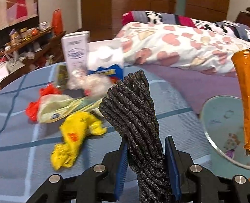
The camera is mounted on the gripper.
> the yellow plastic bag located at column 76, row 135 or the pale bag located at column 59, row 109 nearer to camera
yellow plastic bag
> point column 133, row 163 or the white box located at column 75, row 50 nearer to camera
point column 133, row 163
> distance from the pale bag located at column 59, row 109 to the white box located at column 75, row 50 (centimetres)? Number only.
13.1
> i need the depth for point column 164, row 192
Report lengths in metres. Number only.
0.089
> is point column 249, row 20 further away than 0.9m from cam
yes
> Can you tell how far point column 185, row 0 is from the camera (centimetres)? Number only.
254.4
